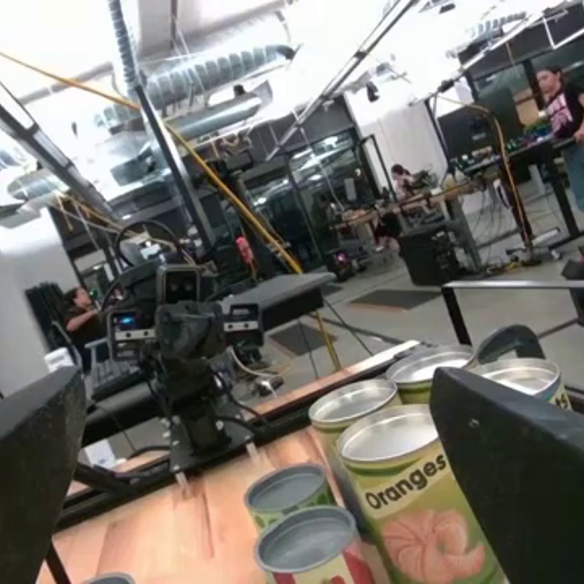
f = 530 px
side offset the can near (309, 545) (millimetres; count left as positive) ... -45
